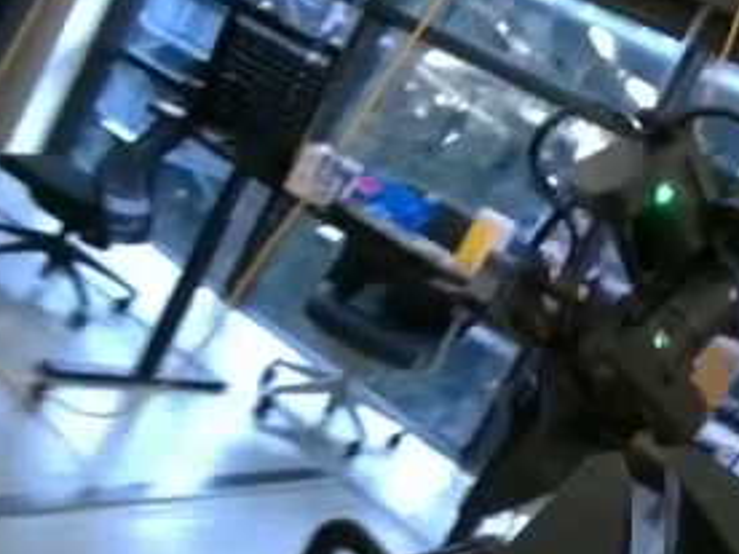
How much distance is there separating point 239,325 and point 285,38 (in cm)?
156.0

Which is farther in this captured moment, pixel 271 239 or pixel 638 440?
pixel 271 239

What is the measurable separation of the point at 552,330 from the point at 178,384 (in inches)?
116.11

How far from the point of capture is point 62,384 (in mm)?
2947

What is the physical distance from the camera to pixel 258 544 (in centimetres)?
253.1

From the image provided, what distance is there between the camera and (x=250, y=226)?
3751 millimetres

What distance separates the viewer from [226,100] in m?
2.870

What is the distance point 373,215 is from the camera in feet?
8.341

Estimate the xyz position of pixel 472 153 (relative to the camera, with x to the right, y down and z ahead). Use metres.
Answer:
(0.460, -0.535, 3.833)

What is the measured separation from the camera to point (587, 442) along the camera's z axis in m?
0.438

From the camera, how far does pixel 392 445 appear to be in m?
3.551

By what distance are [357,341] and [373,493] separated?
0.570 meters

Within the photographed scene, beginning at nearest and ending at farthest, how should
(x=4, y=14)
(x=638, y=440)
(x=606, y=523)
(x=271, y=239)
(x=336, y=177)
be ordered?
(x=606, y=523), (x=638, y=440), (x=336, y=177), (x=271, y=239), (x=4, y=14)

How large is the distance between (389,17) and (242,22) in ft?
4.181

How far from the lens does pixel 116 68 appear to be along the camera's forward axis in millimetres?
4528

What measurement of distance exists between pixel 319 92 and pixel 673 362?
2.349 metres

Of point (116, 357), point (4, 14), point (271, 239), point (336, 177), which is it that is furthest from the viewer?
point (4, 14)

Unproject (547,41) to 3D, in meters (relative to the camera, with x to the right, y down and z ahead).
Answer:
(0.757, -0.997, 3.676)

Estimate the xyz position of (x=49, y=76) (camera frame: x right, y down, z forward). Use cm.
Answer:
(-142.6, -91.1, 448.8)

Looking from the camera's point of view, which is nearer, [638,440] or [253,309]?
[638,440]

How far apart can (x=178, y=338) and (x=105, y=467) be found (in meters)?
0.953

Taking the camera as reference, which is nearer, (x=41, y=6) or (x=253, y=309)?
(x=253, y=309)

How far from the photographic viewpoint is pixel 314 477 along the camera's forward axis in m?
3.084
